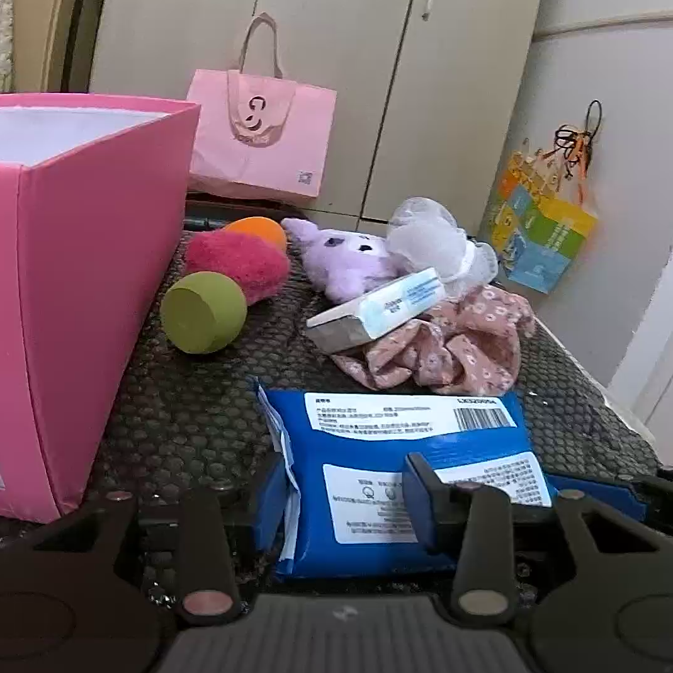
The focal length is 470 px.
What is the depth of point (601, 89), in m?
0.756
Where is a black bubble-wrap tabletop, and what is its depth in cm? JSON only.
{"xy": [198, 410], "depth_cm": 19.4}
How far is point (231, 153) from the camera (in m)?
0.864
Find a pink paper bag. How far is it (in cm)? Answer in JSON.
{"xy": [264, 136], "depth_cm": 87.3}
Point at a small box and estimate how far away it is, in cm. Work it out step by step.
Location: (381, 306)
Endpoints: (367, 293), (385, 335)
Span in the image = sqrt((385 - 367)^2 + (335 - 293)^2) = 46 px
Physical span: about 2.3 cm
Depth = focal length * physical span / span in the image = 470 * 2.3 / 46 = 23.5 cm
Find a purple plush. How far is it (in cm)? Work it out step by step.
Location: (343, 262)
Endpoints: (303, 267), (370, 234)
Span in the image = sqrt((370 - 303)^2 + (267 - 234)^2) = 75 px
Physical span: about 5.2 cm
Depth = focal length * physical span / span in the image = 470 * 5.2 / 75 = 32.6 cm
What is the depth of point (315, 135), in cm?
89.3
